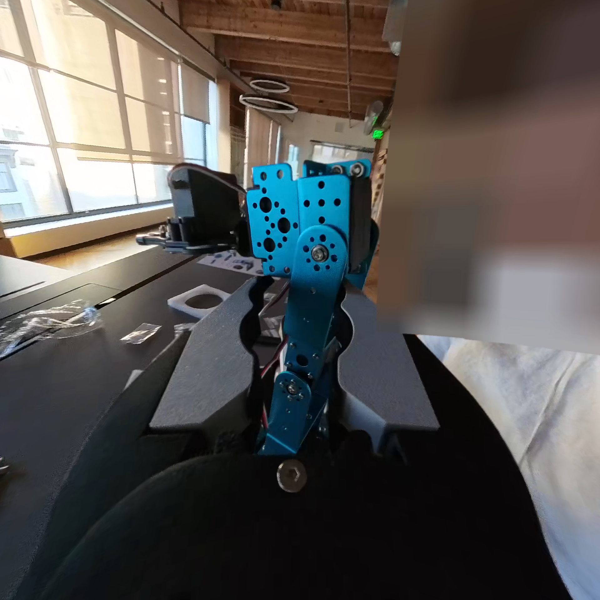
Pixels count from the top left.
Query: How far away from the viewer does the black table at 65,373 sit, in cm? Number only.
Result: 38.9
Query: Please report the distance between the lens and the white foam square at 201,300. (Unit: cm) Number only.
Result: 63.1
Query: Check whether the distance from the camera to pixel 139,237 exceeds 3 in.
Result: yes
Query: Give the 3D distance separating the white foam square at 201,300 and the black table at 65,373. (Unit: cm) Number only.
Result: 29.1
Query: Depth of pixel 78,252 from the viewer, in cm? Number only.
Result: 328.0
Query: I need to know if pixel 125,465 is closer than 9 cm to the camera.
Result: yes
